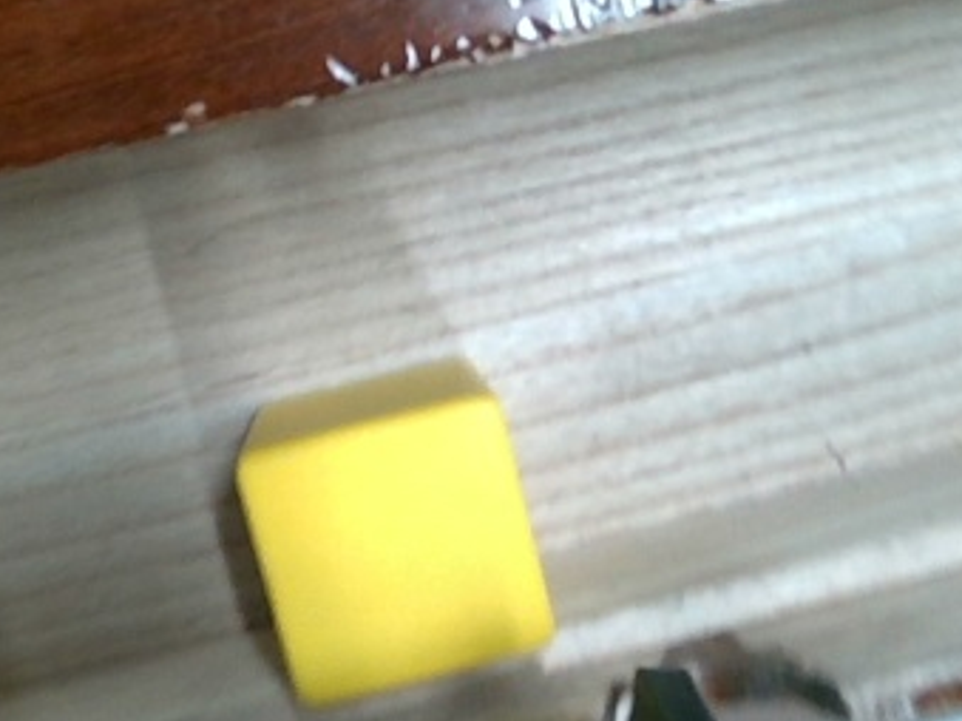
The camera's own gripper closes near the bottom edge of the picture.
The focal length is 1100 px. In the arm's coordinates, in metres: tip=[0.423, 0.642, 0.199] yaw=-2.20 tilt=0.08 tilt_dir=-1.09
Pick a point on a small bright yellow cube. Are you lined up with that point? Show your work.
Small bright yellow cube: at (381, 501)
Spot straight below the gripper: (324, 616)
Error right in the image: about 0.011 m
Error up in the image: about 0.020 m
Image right, in the arm's axes = (cos(yaw), sin(yaw)) = (cos(-2.20), sin(-2.20)) = (-0.589, -0.808)
Image up, in the arm's axes = (-sin(yaw), cos(yaw)) = (0.808, -0.589)
Move = error right * image right + error up * image up = 0.011 * (-0.589, -0.808) + 0.020 * (0.808, -0.589) = (0.010, -0.021) m
Target = tip + move = (0.423, 0.642) + (0.010, -0.021) = (0.433, 0.621) m
Length of the move = sqrt(0.010^2 + (-0.021)^2) = 0.023 m
Lined up (within 0.02 m)? 0.023 >= 0.02, so no
